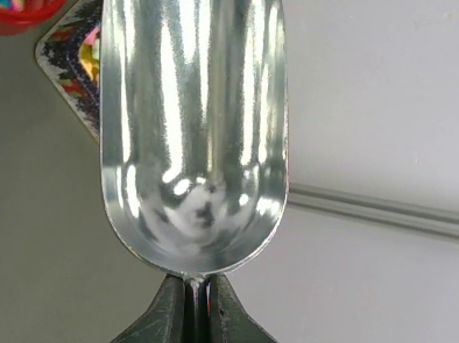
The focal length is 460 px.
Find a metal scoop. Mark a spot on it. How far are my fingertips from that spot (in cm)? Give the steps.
Where the fingertips would meet: at (200, 283), depth ≈ 14.9 cm
Metal scoop: at (195, 74), depth ≈ 11.5 cm
Forward = object depth - fingertip depth = 11.5 - 14.9 = -3.4 cm
Right of the fingertips ≈ -0.1 cm
Down from the fingertips ≈ -5.7 cm
Total distance = √(forward² + right² + down²) = √((-3.4)² + (-0.1)² + (-5.7)²) = 6.6 cm
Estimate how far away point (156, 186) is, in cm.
12.0
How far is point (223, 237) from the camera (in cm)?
12.3
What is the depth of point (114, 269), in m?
0.51
